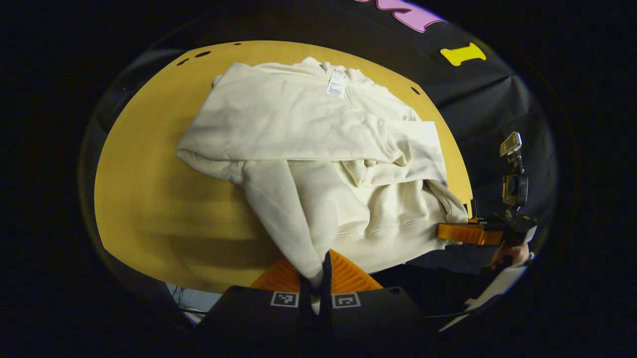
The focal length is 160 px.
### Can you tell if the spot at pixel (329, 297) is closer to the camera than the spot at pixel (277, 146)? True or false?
True.

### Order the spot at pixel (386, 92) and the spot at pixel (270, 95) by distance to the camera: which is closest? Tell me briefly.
The spot at pixel (270, 95) is nearer the lens.

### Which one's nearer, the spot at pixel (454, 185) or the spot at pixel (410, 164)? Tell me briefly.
The spot at pixel (410, 164) is nearer.

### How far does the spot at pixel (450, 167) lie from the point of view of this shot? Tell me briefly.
Estimated at 412 millimetres.

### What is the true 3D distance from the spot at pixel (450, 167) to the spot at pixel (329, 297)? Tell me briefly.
Roughly 586 millimetres in a straight line.

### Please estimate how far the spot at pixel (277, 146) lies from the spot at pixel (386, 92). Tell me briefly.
Estimated: 406 millimetres.

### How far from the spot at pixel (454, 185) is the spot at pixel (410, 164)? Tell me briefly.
The distance is about 303 millimetres.

